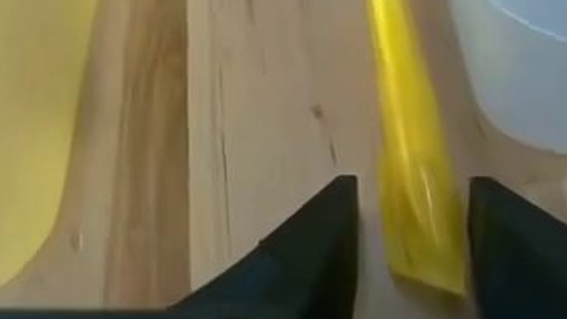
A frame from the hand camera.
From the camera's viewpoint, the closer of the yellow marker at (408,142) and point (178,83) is the yellow marker at (408,142).
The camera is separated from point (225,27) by 5 in.
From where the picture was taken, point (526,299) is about 3 in away.
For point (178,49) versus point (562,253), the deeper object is point (178,49).
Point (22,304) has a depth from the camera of 4 in.
